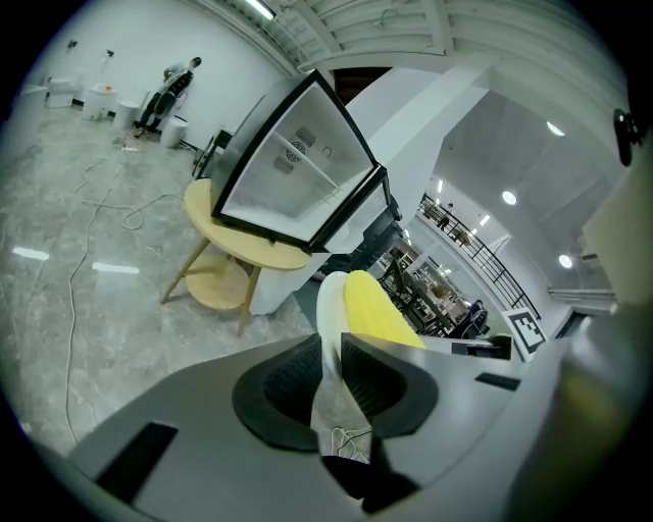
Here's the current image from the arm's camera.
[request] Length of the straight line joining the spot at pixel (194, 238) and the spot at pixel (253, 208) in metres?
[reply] 1.06 metres
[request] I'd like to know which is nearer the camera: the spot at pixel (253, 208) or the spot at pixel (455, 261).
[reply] the spot at pixel (253, 208)
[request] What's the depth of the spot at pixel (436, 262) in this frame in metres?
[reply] 5.23 metres
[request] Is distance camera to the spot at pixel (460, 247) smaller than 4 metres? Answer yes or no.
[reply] no
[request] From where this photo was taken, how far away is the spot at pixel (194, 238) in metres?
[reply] 1.08 metres
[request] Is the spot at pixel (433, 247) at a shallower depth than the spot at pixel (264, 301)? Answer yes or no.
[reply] no
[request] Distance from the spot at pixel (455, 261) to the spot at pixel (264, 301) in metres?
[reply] 6.49 metres
